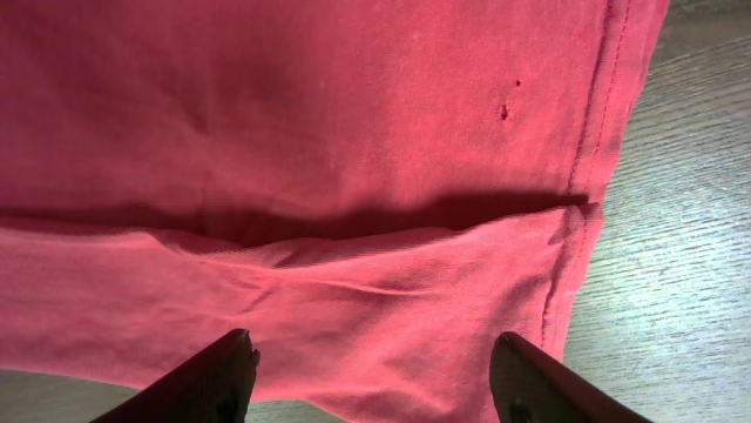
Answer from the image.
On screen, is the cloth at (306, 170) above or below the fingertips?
above
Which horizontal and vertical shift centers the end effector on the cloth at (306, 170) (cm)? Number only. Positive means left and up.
[2.8, 1.9]
